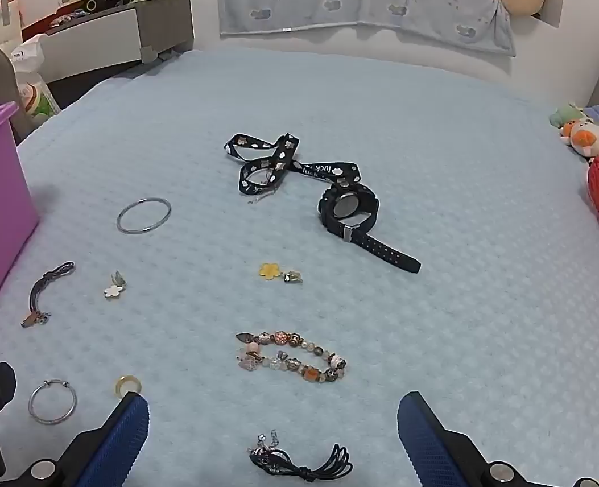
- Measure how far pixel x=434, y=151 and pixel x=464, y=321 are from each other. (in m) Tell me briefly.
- Straight-line distance, pixel x=434, y=151 to pixel x=464, y=321: 0.376 m.
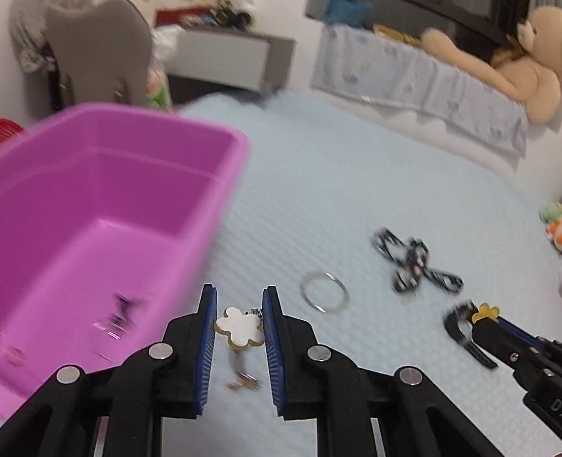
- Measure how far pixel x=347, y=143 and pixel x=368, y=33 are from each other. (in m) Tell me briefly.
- Straight-line distance, pixel x=347, y=143 to pixel x=368, y=33: 0.622 m.
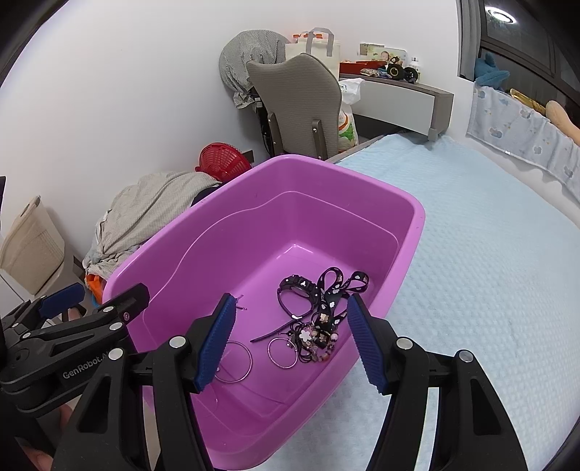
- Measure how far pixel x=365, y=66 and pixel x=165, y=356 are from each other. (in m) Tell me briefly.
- Straight-line distance, pixel x=365, y=66 to pixel x=165, y=356: 1.174 m.
